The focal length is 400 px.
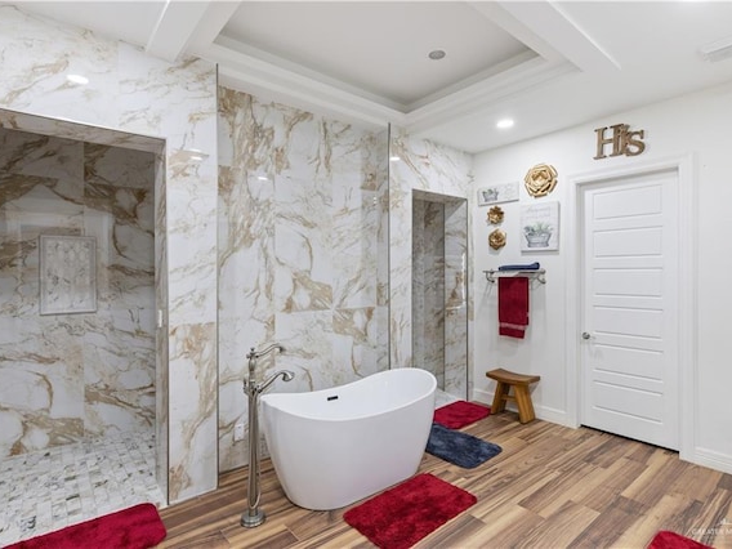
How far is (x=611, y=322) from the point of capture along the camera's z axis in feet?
11.4

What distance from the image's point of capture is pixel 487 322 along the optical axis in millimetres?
4283

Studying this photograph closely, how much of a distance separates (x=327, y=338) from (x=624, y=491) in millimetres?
2274

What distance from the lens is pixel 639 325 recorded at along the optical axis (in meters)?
3.30

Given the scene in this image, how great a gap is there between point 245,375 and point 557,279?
9.28 feet

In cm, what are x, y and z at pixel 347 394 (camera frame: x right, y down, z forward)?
(-15, 91, 306)

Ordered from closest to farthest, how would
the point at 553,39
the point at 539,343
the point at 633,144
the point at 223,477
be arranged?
the point at 553,39, the point at 223,477, the point at 633,144, the point at 539,343

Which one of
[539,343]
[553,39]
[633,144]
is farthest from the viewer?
[539,343]

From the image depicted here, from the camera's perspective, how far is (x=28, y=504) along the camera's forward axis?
2341 millimetres

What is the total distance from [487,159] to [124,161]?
11.4 feet

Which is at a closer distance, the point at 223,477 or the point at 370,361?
the point at 223,477

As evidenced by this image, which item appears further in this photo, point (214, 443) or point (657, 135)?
point (657, 135)

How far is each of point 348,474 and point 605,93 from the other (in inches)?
123

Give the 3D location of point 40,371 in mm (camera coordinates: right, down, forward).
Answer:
(-2523, 753, 3043)

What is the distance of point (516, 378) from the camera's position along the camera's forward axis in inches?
149

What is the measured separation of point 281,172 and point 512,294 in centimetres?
244

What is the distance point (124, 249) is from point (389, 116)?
8.40 feet

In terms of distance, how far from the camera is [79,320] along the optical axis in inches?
126

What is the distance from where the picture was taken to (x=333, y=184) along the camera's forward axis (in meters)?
3.47

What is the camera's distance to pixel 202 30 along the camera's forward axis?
7.20 ft

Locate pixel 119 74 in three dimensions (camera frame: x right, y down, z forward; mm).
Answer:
(-1385, -1124, 2217)

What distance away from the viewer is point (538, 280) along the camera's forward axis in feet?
12.7

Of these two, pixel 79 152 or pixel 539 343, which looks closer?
pixel 79 152
